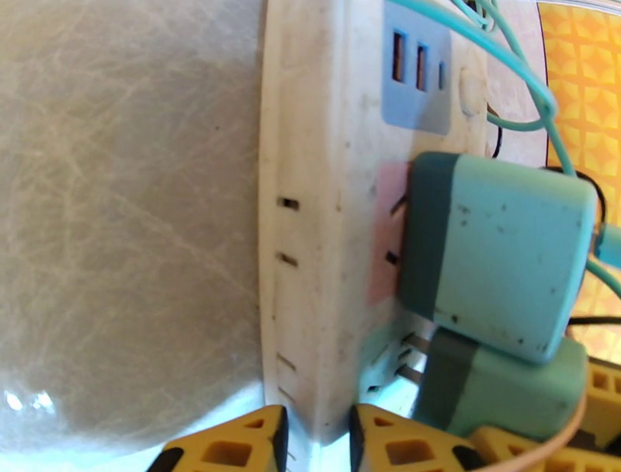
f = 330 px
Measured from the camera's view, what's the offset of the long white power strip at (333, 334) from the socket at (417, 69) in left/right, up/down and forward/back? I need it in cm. left: 2.1 cm, down: 6.4 cm, forward: 0.4 cm
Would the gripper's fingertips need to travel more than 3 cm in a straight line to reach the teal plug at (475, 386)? yes
